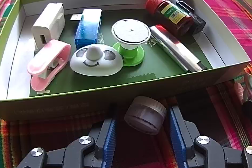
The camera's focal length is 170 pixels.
1. How far into the scene is the shallow green cardboard box at pixel (89, 101), counting from the camera?
4.2 inches
2. Teleop here, how wide is the small grey jar at pixel (145, 120) so I can set the jaws?
1.0 inches
3. Hey, which is nearer the camera, the small grey jar at pixel (145, 120) or the white charger at pixel (47, 25)?
the small grey jar
4. Which has the lower depth value, the pink clip at pixel (47, 63) or the red-capped bottle at pixel (169, 15)?
the pink clip
